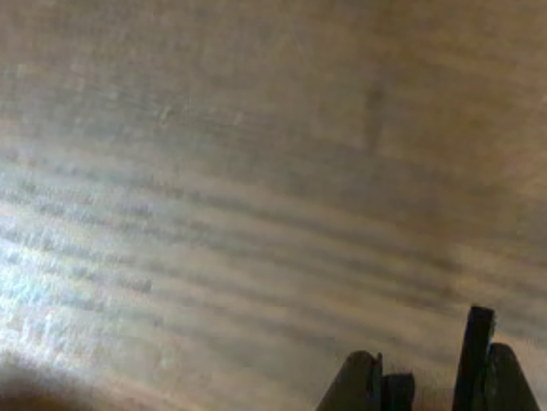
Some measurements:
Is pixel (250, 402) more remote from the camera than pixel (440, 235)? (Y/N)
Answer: Y
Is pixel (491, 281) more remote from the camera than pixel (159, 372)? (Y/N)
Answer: N
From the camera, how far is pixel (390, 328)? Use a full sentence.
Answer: By my estimate, pixel (390, 328) is 116 mm from the camera.
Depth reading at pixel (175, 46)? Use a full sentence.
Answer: The z-distance from the camera to pixel (175, 46) is 118 mm.
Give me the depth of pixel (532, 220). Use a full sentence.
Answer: The z-distance from the camera to pixel (532, 220) is 101 mm.
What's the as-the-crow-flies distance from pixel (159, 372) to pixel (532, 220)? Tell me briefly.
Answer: Straight-line distance, pixel (159, 372) to pixel (532, 220): 83 mm.
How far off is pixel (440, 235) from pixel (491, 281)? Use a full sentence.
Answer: The straight-line distance between pixel (491, 281) and pixel (440, 235) is 12 mm.
